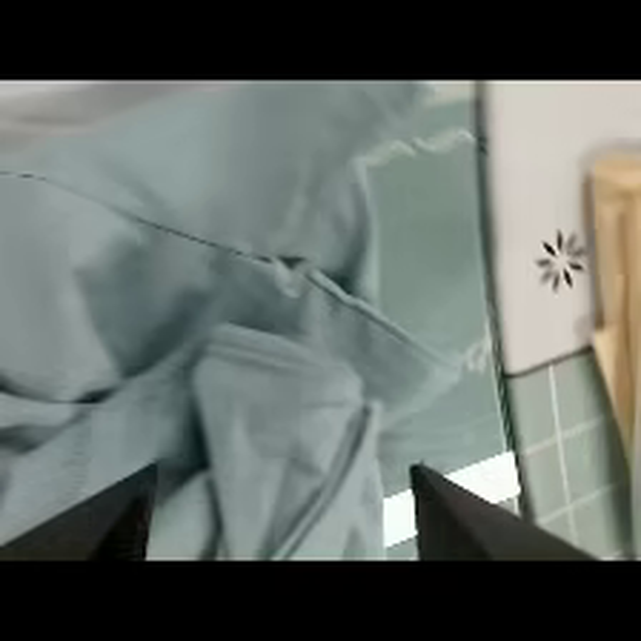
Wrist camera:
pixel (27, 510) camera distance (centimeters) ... 31
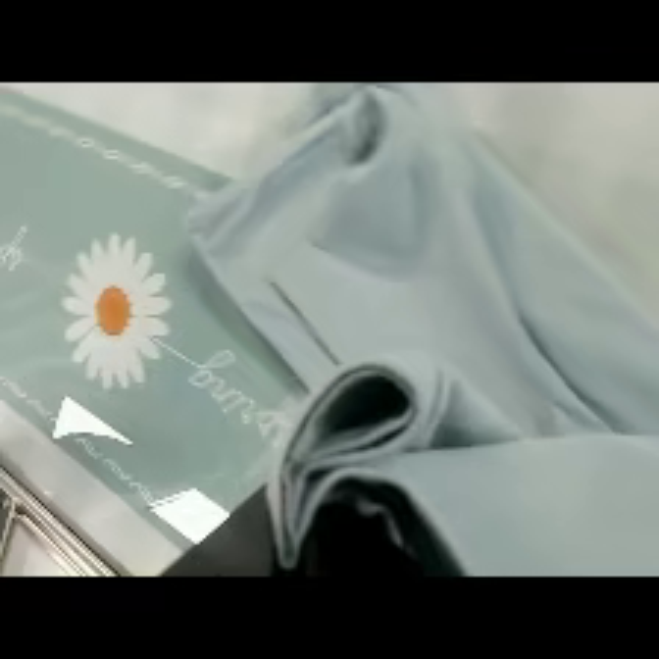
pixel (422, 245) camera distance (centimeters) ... 40
